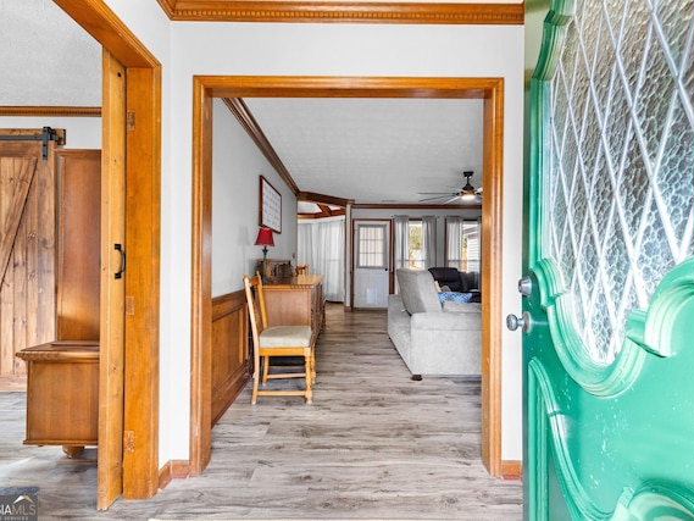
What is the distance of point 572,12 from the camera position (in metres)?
0.85

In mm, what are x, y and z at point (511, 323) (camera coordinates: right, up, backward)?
(462, -178, -1035)

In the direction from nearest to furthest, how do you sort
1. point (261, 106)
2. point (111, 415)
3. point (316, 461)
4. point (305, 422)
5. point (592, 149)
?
point (592, 149) → point (111, 415) → point (316, 461) → point (305, 422) → point (261, 106)

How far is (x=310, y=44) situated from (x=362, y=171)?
11.6ft

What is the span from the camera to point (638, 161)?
638 mm

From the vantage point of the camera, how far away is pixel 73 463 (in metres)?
2.03

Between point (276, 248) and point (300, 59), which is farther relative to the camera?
point (276, 248)

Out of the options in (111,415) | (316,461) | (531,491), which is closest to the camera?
(531,491)

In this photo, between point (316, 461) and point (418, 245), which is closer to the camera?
point (316, 461)

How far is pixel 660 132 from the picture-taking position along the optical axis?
1.92 ft

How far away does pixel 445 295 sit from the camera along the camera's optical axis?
4.52 m

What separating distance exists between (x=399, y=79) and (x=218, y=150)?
1.55 meters

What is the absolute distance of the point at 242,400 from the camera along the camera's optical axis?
2.96 m

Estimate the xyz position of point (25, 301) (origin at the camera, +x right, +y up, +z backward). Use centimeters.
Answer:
(-270, -35, -313)

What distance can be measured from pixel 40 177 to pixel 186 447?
268 cm

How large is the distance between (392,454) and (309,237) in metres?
7.69

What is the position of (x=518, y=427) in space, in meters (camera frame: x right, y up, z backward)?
(0.91, -0.88, -1.94)

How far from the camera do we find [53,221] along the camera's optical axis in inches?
124

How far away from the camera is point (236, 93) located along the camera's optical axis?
204 centimetres

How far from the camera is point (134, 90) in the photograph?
175cm

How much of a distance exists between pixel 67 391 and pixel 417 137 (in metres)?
3.64

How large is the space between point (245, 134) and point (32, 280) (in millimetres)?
2198
